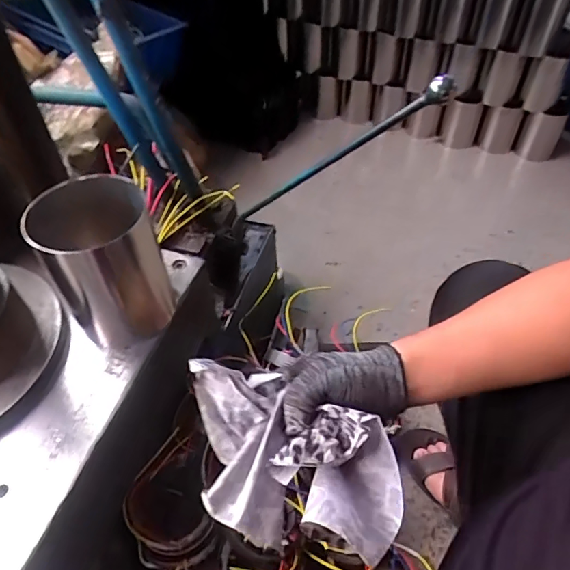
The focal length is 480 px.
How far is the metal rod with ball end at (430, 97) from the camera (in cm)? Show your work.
Opposite edges: (245, 218), (449, 75)
Real span: about 32.8 cm
Span in the image = sqrt((449 - 245)^2 + (218 - 75)^2) = 249 px
Distance = focal length * real span / span in the image = 480 * 32.8 / 249 = 63.2 cm
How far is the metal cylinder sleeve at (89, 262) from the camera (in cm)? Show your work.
Opposite edges: (62, 182), (158, 334)
Real span: about 20.8 cm
Span in the image = sqrt((158 - 62)^2 + (334 - 182)^2) = 180 px
Distance = focal length * real span / span in the image = 480 * 20.8 / 180 = 55.5 cm
